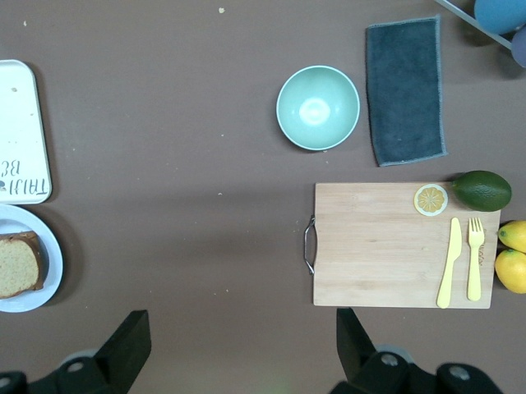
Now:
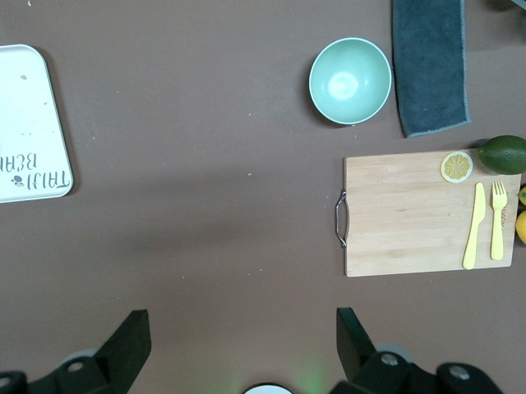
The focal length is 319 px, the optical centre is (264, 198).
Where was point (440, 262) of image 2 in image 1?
[413, 298]
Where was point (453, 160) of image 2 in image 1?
[427, 192]
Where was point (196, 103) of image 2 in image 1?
[172, 121]
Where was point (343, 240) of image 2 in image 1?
[312, 267]
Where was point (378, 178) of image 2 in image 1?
[348, 206]
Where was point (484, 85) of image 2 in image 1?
[461, 118]
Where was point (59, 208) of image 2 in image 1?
[37, 214]
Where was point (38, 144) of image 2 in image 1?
[22, 152]
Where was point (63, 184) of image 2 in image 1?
[42, 191]
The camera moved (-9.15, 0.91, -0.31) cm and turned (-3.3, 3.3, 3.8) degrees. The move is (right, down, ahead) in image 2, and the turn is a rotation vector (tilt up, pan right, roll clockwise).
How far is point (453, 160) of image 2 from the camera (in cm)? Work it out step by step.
Match in image 1: (427, 192)
Lens distortion: small
With the camera's turn undone = (427, 192) rotated by (3.3, -3.3, -3.8) degrees = (404, 164)
Disparity in x = 404 - 453 = -49 px
Pixels from centre = 404 - 264 = 140 px
Depth = (focal length * move right - pixels from centre * move ahead) / disparity = (319 * (-9.15) - 140 * (-0.31)) / (-49) = (-2918.85 - (-43.4)) / (-49) = -2875.45 / (-49) = 58.7 cm
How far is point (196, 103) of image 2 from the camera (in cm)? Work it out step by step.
Match in image 1: (172, 121)
Lens distortion: small
With the camera's turn undone = (172, 121) rotated by (3.3, -3.3, -3.8) degrees = (144, 107)
Disparity in x = 144 - 196 = -52 px
Pixels from centre = 144 - 264 = -120 px
Depth = (focal length * move right - pixels from centre * move ahead) / disparity = (319 * (-9.15) - (-120) * (-0.31)) / (-52) = (-2918.85 - 37.2) / (-52) = -2956.05 / (-52) = 56.8 cm
